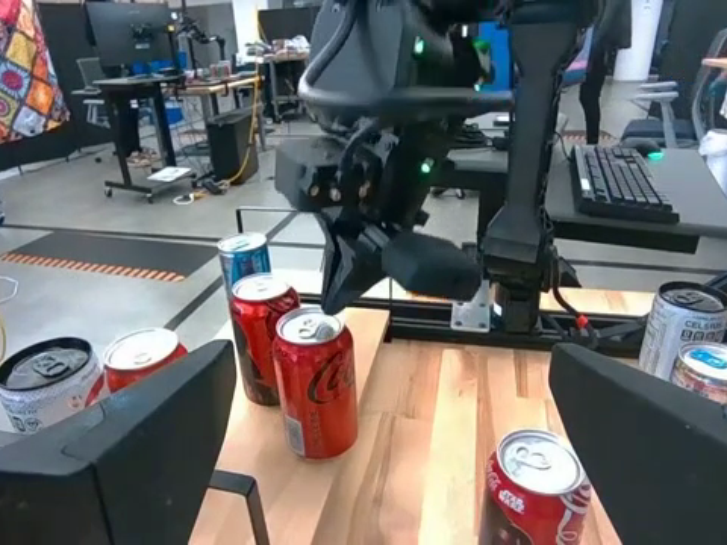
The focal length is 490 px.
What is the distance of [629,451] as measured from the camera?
3.22 inches

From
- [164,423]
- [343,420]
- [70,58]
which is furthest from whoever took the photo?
[70,58]

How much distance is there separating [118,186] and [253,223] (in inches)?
60.31

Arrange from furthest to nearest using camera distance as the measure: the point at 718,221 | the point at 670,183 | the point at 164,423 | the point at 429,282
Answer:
the point at 670,183 > the point at 718,221 > the point at 429,282 > the point at 164,423

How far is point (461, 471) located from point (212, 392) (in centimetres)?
42.2

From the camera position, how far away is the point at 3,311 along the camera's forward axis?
98.23 inches

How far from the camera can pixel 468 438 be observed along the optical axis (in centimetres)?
49.9

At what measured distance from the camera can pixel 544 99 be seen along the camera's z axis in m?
0.496

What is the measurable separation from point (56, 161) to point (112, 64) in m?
2.301

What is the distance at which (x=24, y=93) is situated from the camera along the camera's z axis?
4.935 meters

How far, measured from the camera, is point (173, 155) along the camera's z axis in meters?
4.543

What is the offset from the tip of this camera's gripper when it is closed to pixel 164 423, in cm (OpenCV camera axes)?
(-3.7, 0.3, -3.6)

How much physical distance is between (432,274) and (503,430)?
11.44 inches

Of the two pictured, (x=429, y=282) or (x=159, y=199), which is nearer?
(x=429, y=282)

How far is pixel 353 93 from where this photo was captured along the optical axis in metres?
0.249

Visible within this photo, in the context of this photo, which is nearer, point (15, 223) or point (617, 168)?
point (617, 168)

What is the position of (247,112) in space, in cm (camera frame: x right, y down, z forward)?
(-110.0, -151.2, 462.6)

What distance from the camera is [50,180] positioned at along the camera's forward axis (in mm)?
4821

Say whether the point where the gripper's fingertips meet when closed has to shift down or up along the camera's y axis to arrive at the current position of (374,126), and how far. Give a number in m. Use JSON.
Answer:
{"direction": "up", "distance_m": 0.104}

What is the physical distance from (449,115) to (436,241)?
0.078 m

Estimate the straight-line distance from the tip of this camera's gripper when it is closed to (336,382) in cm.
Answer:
29.3

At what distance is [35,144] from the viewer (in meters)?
5.099

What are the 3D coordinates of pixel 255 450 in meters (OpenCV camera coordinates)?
(-0.096, 0.158, 0.431)

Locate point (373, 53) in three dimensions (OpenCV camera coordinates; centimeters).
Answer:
(0.5, -10.8, 24.2)

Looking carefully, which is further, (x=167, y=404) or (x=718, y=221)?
(x=718, y=221)

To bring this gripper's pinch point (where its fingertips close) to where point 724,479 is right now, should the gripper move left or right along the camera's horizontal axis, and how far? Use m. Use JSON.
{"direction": "right", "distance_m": 0.040}

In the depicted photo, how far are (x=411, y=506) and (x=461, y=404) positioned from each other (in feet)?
0.478
